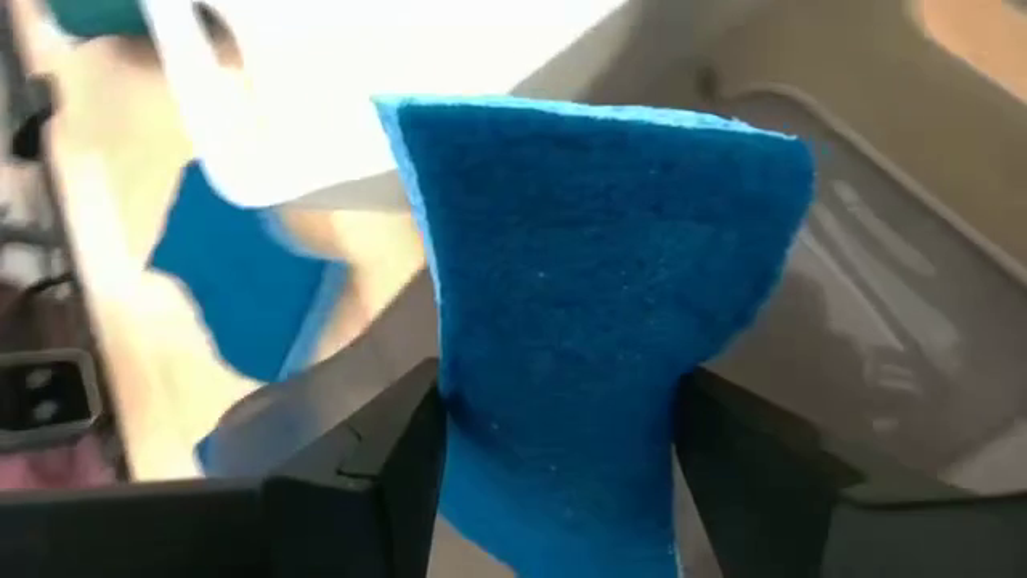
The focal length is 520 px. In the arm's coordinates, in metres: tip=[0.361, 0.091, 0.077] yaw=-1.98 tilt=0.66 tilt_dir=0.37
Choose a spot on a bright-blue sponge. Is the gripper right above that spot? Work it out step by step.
Bright-blue sponge: at (602, 289)
Going straight down, the gripper lands at: (566, 382)
Offset right in the image ≈ 0.017 m
Offset up in the image ≈ 0.017 m
Image right, in the arm's axes = (cos(yaw), sin(yaw)) = (cos(-1.98), sin(-1.98)) = (-0.398, -0.917)
Image up, in the arm's axes = (-sin(yaw), cos(yaw)) = (0.917, -0.398)
Move = offset right × image right + offset up × image up = 0.017 × (-0.398, -0.917) + 0.017 × (0.917, -0.398) = (0.009, -0.022) m
New position = tip + move = (0.361, 0.091) + (0.009, -0.022) = (0.370, 0.069) m
Length of the move = √(0.009² + (-0.022)²) = 0.024 m
Lined up (within 0.02 m)? 0.024 ≥ 0.02, so no
